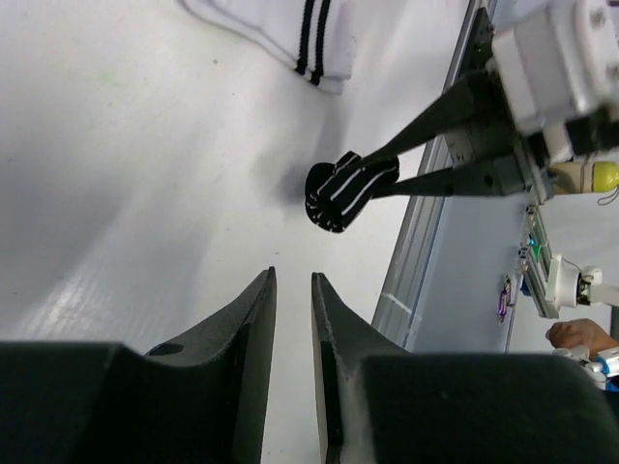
Estimate the left/right move needed to align the gripper with the white sock. Measure in millimetres.
Answer: left by 17 millimetres
Compute the distance along the gripper's forward axis from the finger tips to the white sock. Measure in millimetres.
Answer: 218 millimetres
